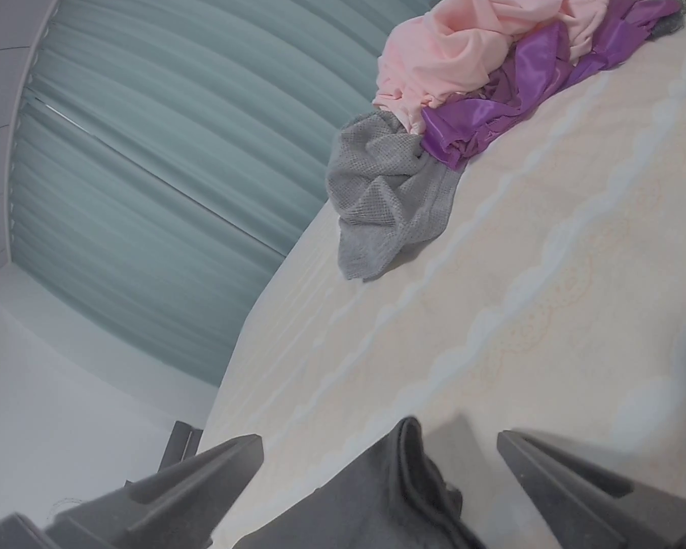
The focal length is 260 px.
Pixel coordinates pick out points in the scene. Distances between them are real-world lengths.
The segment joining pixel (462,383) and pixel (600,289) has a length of 7.5 centimetres.
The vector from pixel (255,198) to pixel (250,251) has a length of 34.2 centimetres.
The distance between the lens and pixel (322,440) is 18.2 centimetres.
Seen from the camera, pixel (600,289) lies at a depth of 7.5 centimetres.
